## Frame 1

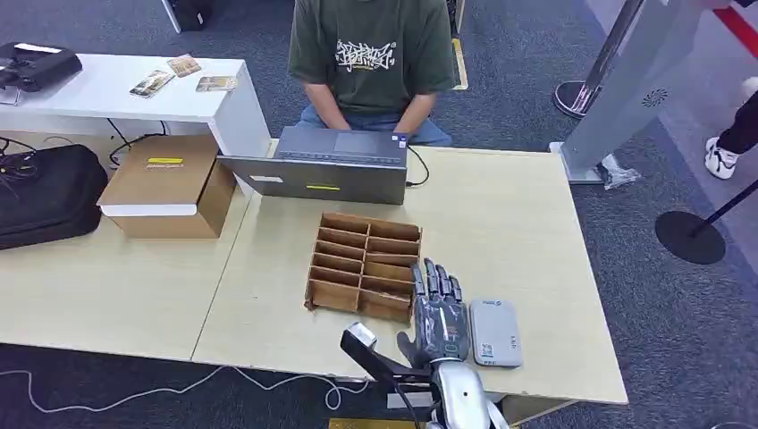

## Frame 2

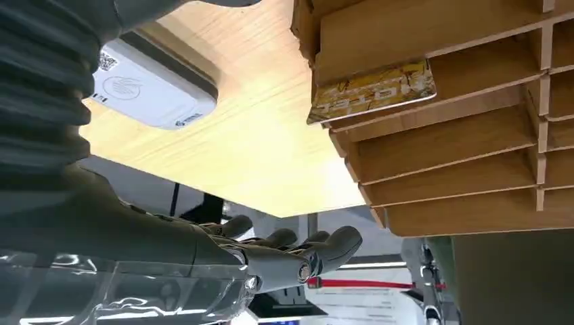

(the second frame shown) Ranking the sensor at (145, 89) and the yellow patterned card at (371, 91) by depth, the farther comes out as the sensor.
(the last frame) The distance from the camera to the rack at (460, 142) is 17.5 centimetres.
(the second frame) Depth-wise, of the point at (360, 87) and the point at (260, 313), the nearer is the point at (360, 87).
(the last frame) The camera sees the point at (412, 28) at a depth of 14.1 centimetres.
